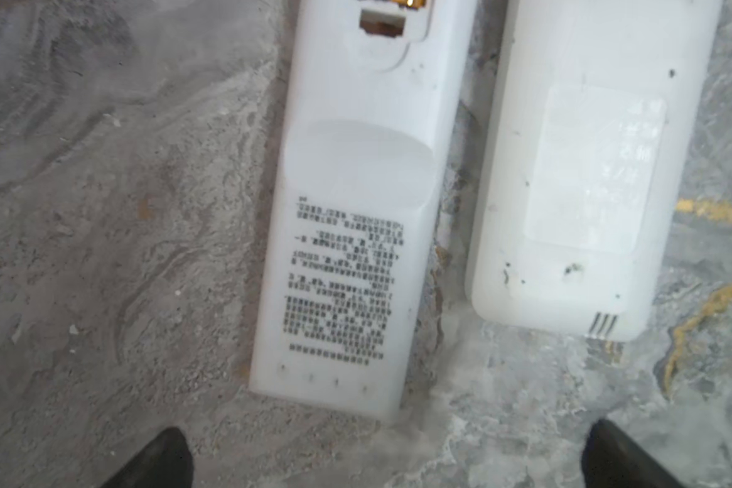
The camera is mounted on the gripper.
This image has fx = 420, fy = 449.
(1) In a Ken Burns effect going from the shorter remote near (597, 110) to the long remote near (356, 144), does the view drift left or right?
Solution: Left
(2) A horizontal scan of the image sees the long remote near (356, 144) before the shorter remote near (597, 110). At which edge, right or left, does the scan finish?
Solution: Right
